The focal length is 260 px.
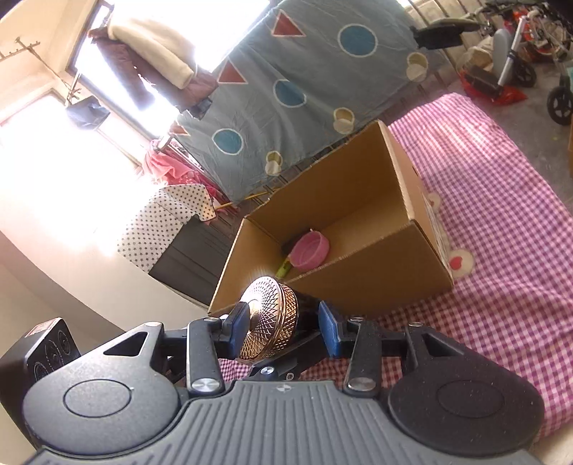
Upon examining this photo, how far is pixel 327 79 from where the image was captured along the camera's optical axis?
1287mm

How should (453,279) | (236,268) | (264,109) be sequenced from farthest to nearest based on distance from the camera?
(264,109)
(236,268)
(453,279)

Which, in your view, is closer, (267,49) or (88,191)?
(267,49)

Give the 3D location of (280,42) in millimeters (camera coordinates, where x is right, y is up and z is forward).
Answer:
(-21, 1106, 1164)

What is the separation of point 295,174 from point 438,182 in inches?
60.24

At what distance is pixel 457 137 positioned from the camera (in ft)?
1.09

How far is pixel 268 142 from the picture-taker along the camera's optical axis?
1.64 metres

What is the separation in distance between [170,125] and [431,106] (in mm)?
1727

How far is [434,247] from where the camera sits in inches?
7.87

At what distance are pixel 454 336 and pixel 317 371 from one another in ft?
0.55

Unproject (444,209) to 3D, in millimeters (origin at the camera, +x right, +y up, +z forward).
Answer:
(203, 44, 294)

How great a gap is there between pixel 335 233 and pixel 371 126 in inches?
7.29

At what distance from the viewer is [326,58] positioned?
1.19 metres

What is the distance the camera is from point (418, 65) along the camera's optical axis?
1.10 metres

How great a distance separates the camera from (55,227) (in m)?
0.80

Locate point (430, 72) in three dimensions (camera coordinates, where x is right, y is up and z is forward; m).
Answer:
(0.819, 0.962, 1.104)

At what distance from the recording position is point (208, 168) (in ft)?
6.06

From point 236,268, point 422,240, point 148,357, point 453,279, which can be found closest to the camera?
point 148,357

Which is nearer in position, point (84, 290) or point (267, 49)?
point (84, 290)

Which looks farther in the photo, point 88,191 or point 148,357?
point 88,191

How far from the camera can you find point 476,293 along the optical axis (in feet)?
0.66

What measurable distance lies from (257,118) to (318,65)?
0.50 meters

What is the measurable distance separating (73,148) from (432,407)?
2.32 meters
